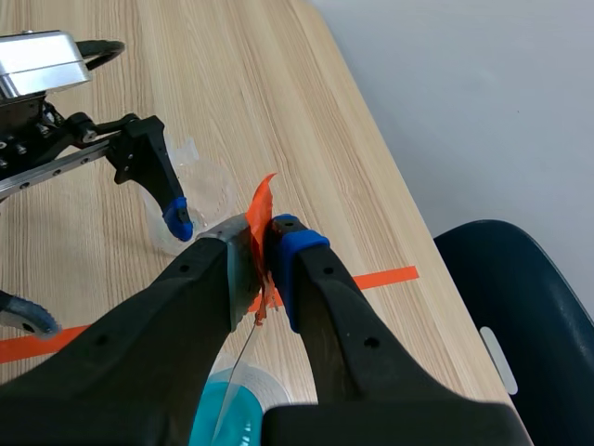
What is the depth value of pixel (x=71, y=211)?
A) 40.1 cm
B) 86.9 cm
A) 40.1 cm

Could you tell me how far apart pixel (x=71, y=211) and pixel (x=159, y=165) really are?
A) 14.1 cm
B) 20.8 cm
B) 20.8 cm

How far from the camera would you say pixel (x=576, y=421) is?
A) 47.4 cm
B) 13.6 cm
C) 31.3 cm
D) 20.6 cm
A) 47.4 cm

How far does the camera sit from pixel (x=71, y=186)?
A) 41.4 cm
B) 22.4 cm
A) 41.4 cm

